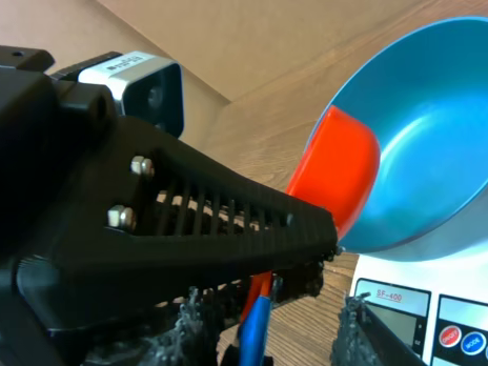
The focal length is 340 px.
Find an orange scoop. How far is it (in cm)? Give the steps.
Location: (337, 168)
Endpoints: (304, 154), (370, 191)
Size in pixels = √((370 - 304)² + (191 - 154)²) = 76 px
Actual size ≈ 2.7 cm
Depth = focal length × actual size / size in pixels = 340 × 2.7 / 76 = 12.1 cm
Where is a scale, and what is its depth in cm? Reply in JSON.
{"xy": [484, 306], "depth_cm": 20.0}
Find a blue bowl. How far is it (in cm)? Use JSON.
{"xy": [440, 94], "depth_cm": 26.1}
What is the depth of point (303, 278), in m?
0.113
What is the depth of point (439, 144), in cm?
26.3
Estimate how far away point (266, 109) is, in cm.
67.4
